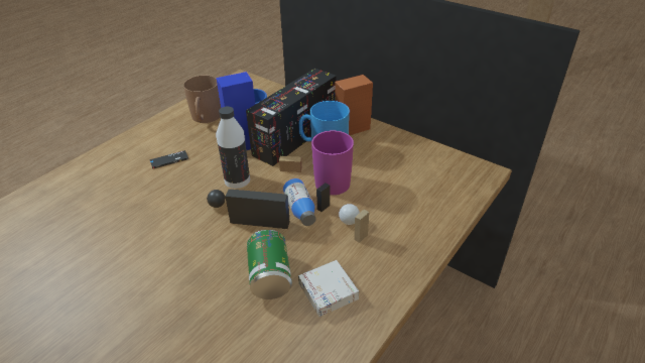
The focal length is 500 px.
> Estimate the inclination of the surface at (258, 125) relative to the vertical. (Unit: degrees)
Approximately 0 degrees.
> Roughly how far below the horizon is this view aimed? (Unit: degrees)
Approximately 40 degrees.
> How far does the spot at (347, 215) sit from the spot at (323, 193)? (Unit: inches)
Approximately 3 in.
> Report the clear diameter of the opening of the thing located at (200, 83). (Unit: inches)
Approximately 3 in.
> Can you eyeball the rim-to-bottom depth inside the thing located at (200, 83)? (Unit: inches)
Approximately 4 in.
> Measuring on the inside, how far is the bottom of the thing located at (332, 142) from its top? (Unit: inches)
Approximately 4 in.
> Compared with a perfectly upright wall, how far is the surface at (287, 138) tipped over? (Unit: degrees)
Approximately 0 degrees.
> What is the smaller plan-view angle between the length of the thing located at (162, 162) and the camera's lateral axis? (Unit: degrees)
Approximately 25 degrees.
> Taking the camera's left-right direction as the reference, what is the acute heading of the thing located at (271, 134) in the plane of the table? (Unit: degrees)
Approximately 53 degrees.
